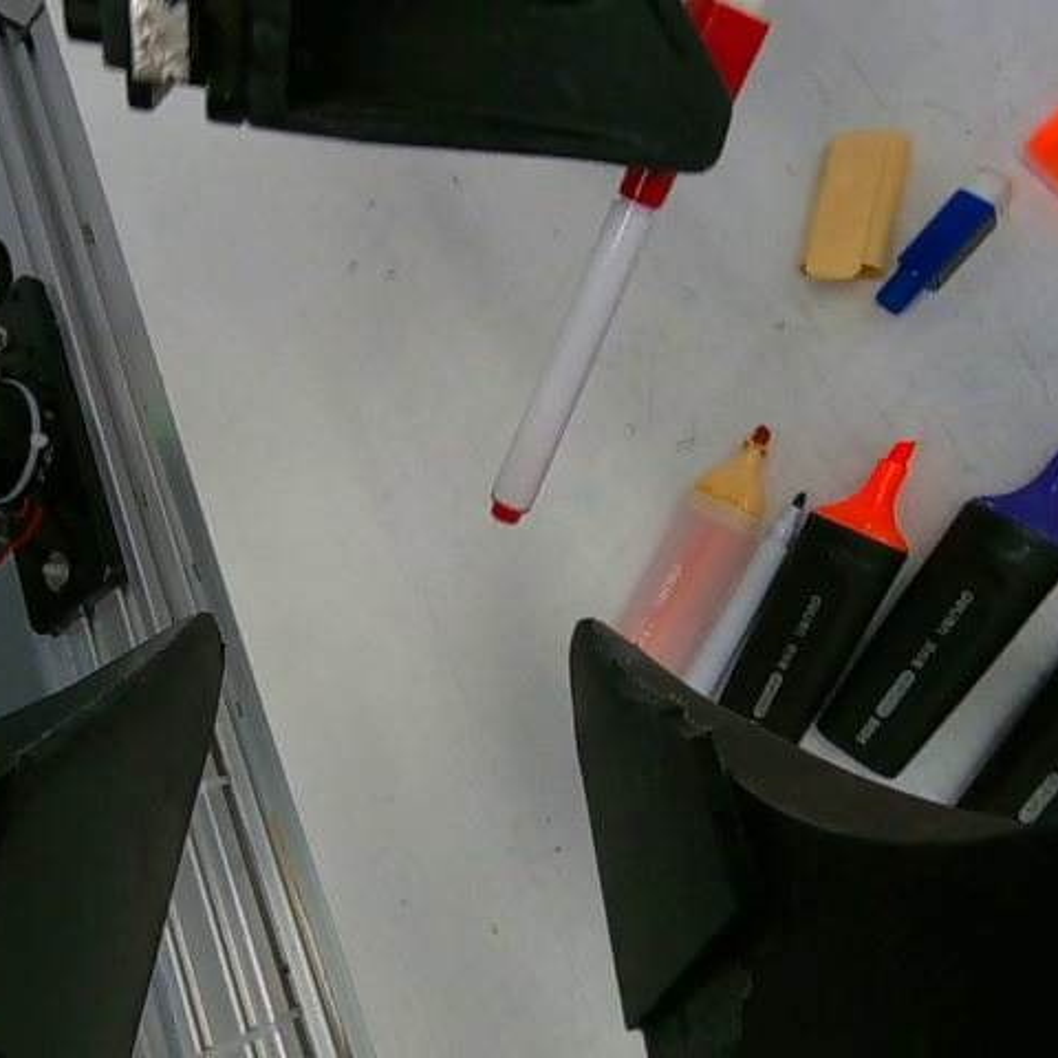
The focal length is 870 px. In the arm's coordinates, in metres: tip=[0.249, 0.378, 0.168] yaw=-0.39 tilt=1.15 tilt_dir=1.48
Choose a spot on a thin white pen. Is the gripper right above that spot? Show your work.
Thin white pen: at (710, 666)
Where the gripper would land: (666, 663)
Offset right in the image ≈ 0.015 m
Offset up in the image ≈ -0.002 m
Image right, in the arm's axes = (cos(yaw), sin(yaw)) = (cos(-0.39), sin(-0.39)) = (0.925, -0.380)
Image up, in the arm's axes = (-sin(yaw), cos(yaw)) = (0.380, 0.925)
Move = offset right × image right + offset up × image up = 0.015 × (0.925, -0.380) + (-0.002) × (0.380, 0.925) = (0.013, -0.008) m
Target = tip + move = (0.249, 0.378) + (0.013, -0.008) = (0.262, 0.370) m
Length of the move = √(0.013² + (-0.008)²) = 0.015 m
Lined up (within 0.02 m)? 0.015 < 0.02, so yes
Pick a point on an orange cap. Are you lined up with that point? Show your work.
Orange cap: at (867, 512)
Where the gripper would land: (666, 663)
Offset right in the image ≈ 0.063 m
Offset up in the image ≈ 0.039 m
Image right, in the arm's axes = (cos(yaw), sin(yaw)) = (cos(-0.39), sin(-0.39)) = (0.925, -0.380)
Image up, in the arm's axes = (-sin(yaw), cos(yaw)) = (0.380, 0.925)
Move = offset right × image right + offset up × image up = 0.063 × (0.925, -0.380) + 0.039 × (0.380, 0.925) = (0.073, 0.012) m
Target = tip + move = (0.249, 0.378) + (0.073, 0.012) = (0.322, 0.390) m
Length of the move = √(0.073² + 0.012²) = 0.074 m
Lined up (within 0.02 m)? 0.074 ≥ 0.02, so no
